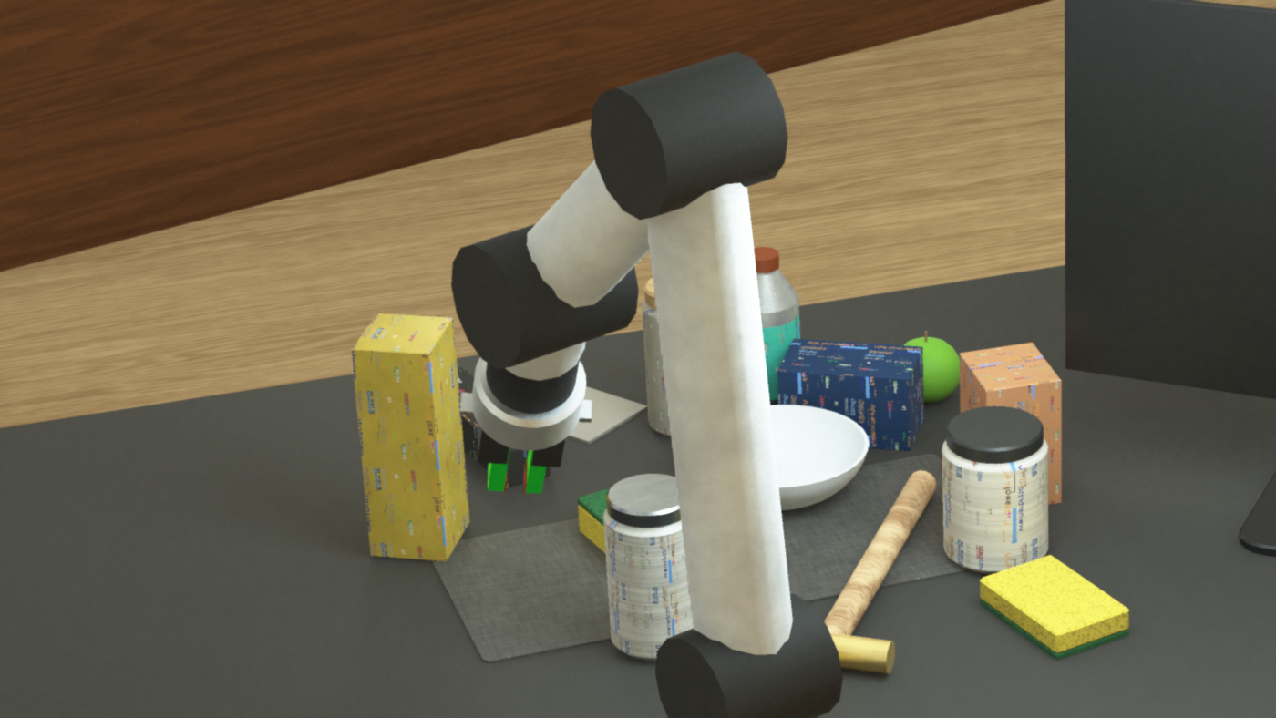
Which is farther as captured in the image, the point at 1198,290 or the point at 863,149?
the point at 863,149

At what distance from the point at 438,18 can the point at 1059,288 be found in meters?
2.667

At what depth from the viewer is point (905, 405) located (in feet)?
11.215

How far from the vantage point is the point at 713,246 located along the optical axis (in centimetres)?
261.3

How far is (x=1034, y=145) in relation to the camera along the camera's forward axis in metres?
6.267

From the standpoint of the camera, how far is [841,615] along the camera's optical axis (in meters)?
3.123

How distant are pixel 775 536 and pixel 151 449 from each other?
982 mm

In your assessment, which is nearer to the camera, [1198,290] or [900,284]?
[1198,290]

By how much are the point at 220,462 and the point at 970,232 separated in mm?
2652

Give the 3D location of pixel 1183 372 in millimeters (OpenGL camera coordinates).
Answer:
(472, -11, -3282)

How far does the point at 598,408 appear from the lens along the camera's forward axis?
11.623 ft

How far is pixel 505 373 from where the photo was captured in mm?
2801

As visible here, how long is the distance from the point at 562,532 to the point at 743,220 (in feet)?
2.494

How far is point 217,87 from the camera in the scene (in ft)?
19.991

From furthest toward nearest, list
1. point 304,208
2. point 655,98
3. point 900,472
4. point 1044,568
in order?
point 304,208, point 900,472, point 1044,568, point 655,98

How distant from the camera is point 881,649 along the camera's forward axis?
10.079 feet

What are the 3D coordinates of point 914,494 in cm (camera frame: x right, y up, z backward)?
(24.1, -11.8, -330.7)
